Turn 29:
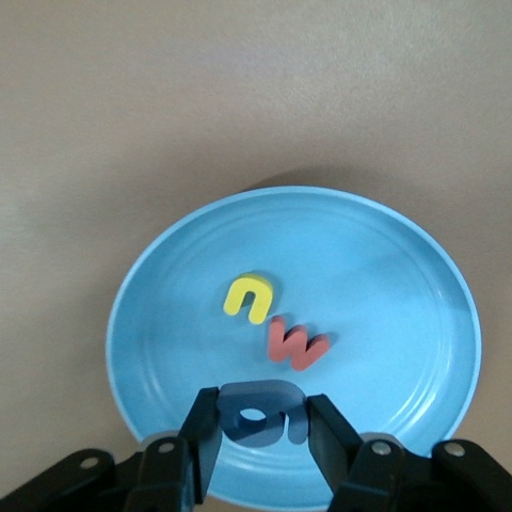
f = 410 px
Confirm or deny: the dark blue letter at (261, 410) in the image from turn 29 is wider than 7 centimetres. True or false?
False.
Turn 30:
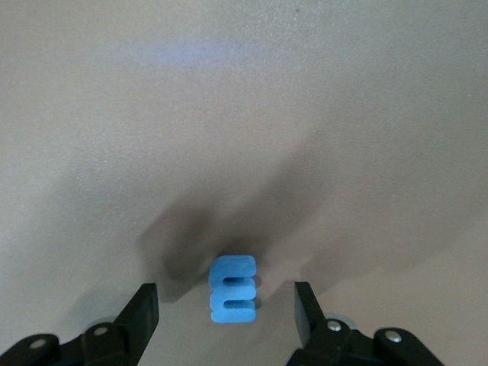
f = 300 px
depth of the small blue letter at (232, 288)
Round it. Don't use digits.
Fifteen centimetres.
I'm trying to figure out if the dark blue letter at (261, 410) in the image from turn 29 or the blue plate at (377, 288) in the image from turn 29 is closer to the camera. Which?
The dark blue letter.
